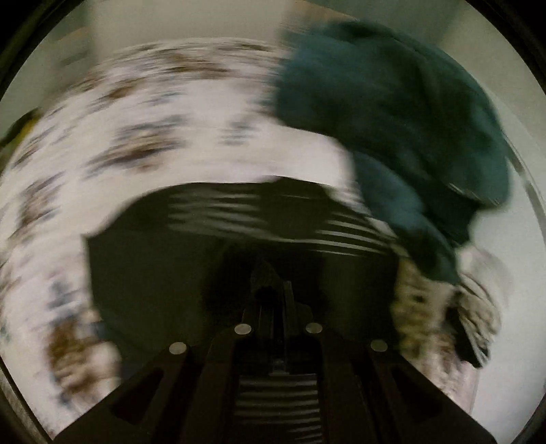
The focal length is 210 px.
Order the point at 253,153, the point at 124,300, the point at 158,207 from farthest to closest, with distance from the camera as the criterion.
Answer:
the point at 253,153 → the point at 158,207 → the point at 124,300

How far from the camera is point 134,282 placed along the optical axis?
24.5cm

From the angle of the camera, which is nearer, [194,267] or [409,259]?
[194,267]

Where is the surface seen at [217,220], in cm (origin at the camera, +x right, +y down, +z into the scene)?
(-9.6, -2.1, 32.2)

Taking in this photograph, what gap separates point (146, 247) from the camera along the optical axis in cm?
27.3

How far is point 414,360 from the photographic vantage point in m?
0.316

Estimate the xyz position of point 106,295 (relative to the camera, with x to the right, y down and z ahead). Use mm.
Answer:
(-251, 90, 221)

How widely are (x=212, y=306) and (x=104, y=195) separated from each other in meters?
0.292

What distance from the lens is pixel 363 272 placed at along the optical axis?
351mm

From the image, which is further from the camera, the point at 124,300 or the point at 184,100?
the point at 184,100

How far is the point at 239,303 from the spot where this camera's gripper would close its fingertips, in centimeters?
16.6

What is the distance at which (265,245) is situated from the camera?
32.3 centimetres

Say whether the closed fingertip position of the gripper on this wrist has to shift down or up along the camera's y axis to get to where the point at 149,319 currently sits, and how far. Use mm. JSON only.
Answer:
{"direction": "down", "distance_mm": 83}

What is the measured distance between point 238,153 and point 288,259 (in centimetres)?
23.2

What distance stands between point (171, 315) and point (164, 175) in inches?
9.70

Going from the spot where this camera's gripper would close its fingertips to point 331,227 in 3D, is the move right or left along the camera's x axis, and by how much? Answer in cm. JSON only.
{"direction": "right", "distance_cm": 9.9}

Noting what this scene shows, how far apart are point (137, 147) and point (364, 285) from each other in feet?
1.755

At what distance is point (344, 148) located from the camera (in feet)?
1.476

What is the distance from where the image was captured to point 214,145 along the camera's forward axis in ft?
1.266

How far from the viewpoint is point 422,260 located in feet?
1.306

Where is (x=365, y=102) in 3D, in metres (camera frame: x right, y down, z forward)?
(0.201, -0.301, 0.377)

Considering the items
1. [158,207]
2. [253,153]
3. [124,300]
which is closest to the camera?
[124,300]

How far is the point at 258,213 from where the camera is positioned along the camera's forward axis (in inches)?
13.49

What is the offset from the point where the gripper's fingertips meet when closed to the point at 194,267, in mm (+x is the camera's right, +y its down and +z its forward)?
(-119, 13, 151)

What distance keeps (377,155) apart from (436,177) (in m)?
0.192

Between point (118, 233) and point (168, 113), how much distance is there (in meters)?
0.317
